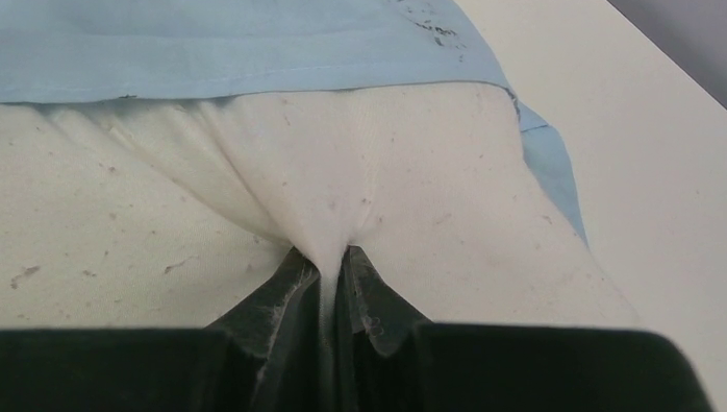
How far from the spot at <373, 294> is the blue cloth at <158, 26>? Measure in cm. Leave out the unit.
16.8
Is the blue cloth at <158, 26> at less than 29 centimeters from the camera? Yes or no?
yes
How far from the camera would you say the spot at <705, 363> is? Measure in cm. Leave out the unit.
38.4
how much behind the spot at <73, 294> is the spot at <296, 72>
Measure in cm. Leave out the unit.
4.0
